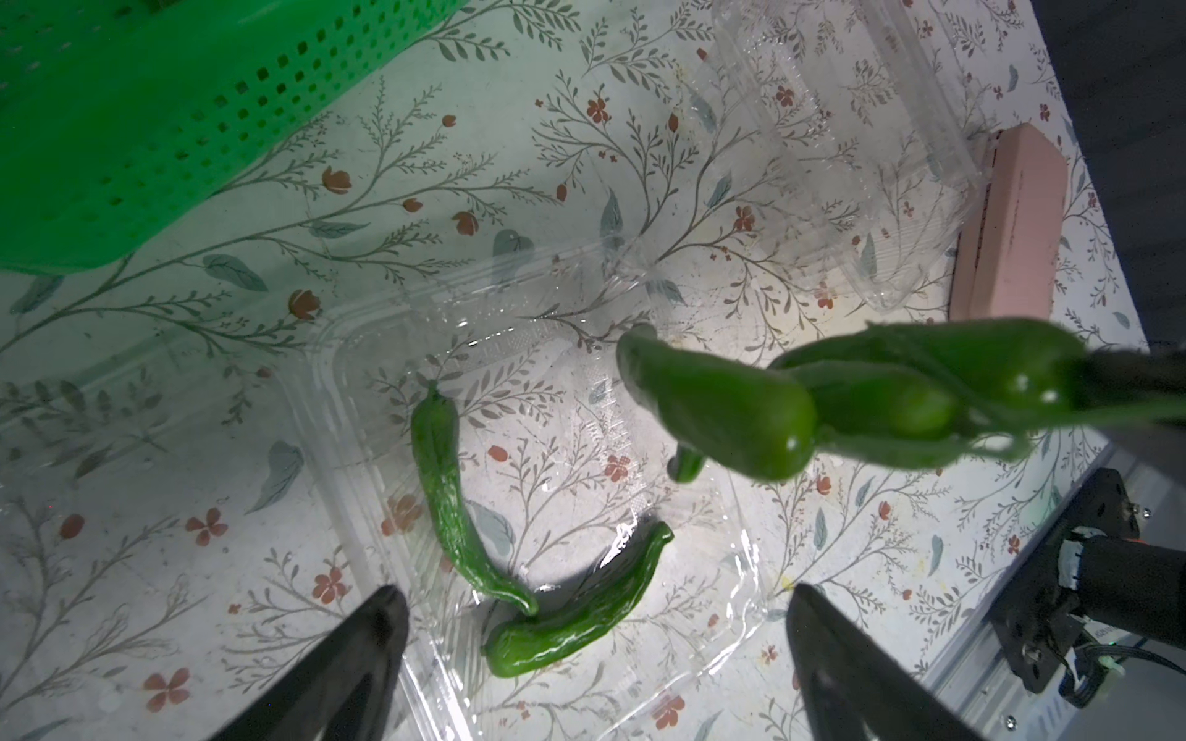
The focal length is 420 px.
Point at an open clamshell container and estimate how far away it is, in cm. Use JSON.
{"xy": [346, 385], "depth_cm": 17.9}
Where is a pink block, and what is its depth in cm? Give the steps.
Position in the image: (1013, 225)
Opposite edges: (971, 219), (1061, 232)
Apparent size = √((1061 - 971)² + (232 - 219)²) = 91 px
True size ≈ 7.1 cm
Depth = focal length × true size / apparent size = 420 × 7.1 / 91 = 32.8 cm
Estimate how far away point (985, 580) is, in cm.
31.1
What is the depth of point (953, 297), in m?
0.31
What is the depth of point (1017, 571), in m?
0.32
